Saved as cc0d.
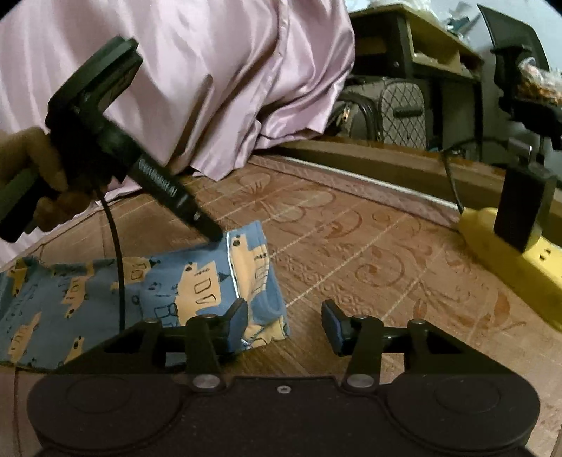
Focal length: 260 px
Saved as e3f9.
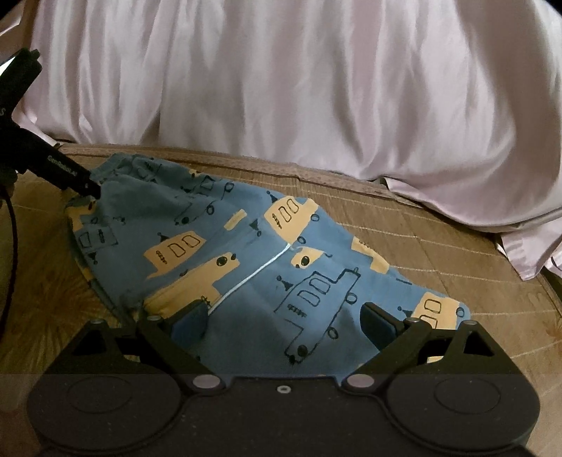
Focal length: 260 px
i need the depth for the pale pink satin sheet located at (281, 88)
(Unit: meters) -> 0.343 m
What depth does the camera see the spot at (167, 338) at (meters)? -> 0.076 m
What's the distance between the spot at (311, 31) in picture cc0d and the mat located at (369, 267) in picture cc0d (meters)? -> 0.517 m
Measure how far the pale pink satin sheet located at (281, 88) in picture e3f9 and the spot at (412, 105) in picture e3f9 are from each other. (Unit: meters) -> 0.198 m
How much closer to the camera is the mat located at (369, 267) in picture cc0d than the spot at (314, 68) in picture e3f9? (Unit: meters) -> 0.106 m
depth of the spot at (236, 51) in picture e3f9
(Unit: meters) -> 0.306 m
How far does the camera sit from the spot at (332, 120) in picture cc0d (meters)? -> 0.432 m
